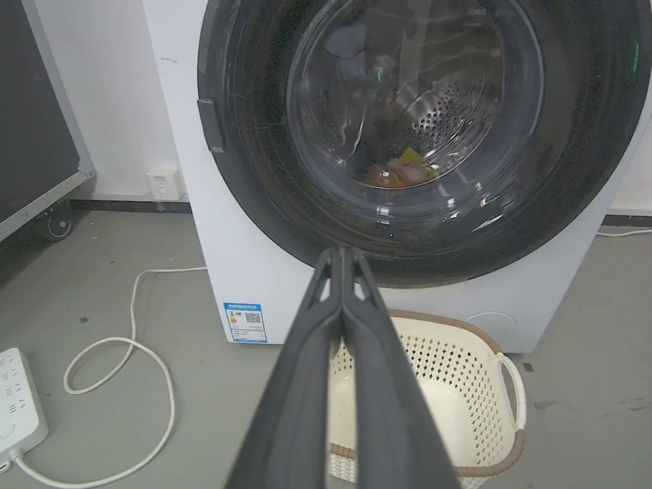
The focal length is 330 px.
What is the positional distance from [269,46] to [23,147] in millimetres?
883

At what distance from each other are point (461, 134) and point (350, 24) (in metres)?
0.197

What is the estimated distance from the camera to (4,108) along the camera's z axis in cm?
80.4

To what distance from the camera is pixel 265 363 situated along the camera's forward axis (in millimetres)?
674

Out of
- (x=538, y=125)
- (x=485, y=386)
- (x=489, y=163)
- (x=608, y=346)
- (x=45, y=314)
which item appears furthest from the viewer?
(x=45, y=314)

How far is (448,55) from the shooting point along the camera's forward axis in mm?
381

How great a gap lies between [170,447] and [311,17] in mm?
663

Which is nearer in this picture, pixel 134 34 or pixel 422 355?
pixel 422 355

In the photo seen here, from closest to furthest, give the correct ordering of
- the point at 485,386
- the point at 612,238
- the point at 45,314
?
the point at 485,386
the point at 45,314
the point at 612,238

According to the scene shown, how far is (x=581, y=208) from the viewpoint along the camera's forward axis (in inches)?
15.29

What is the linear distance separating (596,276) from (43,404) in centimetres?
129.4

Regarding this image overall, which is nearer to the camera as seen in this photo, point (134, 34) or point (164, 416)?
point (164, 416)

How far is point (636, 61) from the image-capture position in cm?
29.7

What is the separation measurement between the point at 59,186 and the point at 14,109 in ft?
0.773

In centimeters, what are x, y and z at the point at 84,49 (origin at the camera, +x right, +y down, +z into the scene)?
(-66.6, -53.7, 90.8)

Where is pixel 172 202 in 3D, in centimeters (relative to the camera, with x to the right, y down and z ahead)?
(-52.4, -14.4, 116.0)

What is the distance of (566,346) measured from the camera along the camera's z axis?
679 mm

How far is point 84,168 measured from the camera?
1085 mm

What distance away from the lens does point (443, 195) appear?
0.477 metres

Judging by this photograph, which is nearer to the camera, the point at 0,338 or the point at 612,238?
the point at 0,338

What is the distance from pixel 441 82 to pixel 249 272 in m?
0.408

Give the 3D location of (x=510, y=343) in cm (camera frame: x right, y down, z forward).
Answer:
(35.6, 19.4, 62.0)

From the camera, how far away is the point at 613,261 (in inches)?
35.10
